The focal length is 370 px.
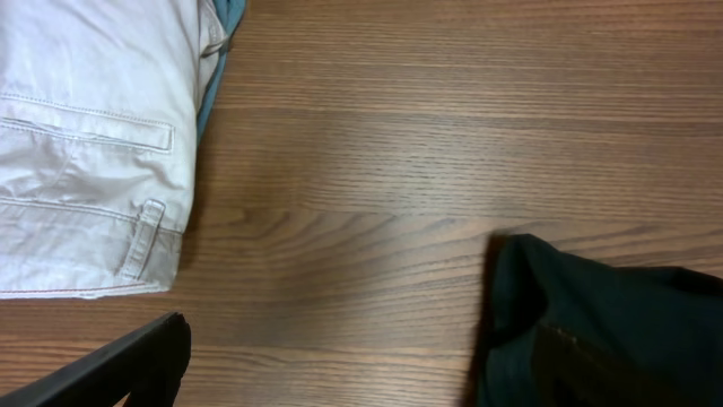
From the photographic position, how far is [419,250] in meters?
0.330

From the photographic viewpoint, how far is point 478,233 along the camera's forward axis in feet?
1.087

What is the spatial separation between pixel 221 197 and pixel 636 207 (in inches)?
14.85

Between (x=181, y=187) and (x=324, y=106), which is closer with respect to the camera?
(x=181, y=187)

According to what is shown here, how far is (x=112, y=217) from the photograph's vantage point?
235mm

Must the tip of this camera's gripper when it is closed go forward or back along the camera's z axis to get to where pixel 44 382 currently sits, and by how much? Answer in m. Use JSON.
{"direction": "back", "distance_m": 0.036}

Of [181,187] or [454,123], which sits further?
[454,123]

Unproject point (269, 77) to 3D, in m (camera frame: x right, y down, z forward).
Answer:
(-0.082, -0.112, 0.324)

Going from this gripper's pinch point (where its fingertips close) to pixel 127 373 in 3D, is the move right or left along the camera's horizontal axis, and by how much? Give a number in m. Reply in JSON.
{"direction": "left", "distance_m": 0.045}

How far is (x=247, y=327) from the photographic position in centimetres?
32.7

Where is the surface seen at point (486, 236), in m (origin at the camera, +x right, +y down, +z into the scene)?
(0.112, 0.029, 0.332)

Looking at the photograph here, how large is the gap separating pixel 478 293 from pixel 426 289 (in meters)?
0.048

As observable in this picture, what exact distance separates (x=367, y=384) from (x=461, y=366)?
87 mm

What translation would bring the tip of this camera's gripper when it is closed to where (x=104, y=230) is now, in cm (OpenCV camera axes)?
(-16.3, -1.7, 13.6)

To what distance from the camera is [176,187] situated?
258 millimetres

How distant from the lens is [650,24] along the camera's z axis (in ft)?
1.089

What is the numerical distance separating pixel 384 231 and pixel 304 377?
0.492 ft

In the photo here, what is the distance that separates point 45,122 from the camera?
0.244 m

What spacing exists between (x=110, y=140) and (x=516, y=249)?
0.330 metres

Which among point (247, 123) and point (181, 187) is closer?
point (181, 187)

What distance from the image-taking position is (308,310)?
32.8cm

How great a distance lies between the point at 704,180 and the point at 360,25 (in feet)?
1.135

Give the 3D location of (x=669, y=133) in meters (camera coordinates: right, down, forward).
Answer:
(0.283, -0.065, 0.334)

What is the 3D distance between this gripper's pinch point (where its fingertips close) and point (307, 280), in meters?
0.240

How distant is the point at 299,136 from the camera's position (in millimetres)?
326
